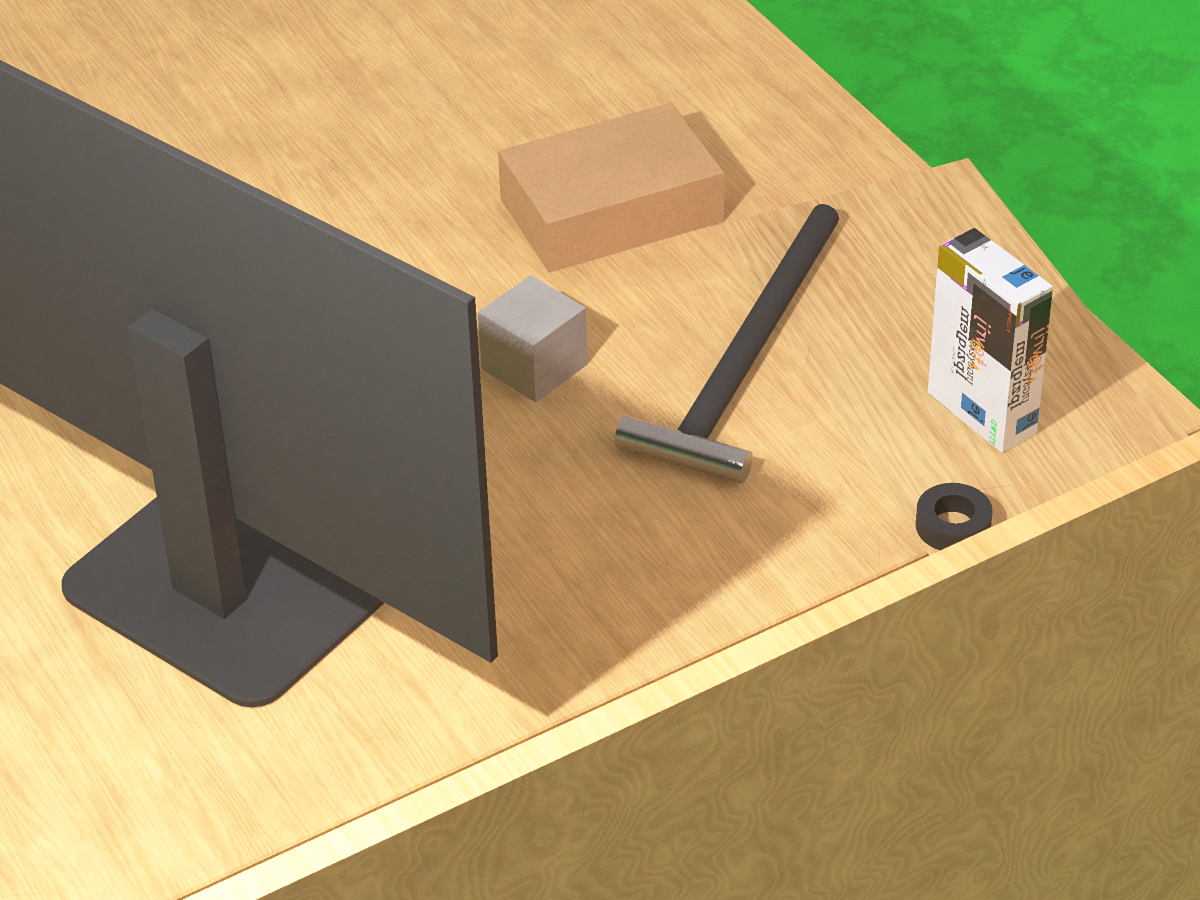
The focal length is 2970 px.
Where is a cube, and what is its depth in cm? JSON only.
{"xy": [533, 338], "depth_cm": 242.9}
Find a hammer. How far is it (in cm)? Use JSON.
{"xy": [731, 369], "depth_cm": 245.5}
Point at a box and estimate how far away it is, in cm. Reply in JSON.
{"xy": [989, 339], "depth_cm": 235.4}
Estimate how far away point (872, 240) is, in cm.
261.0
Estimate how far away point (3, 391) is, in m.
2.490
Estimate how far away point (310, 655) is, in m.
2.252
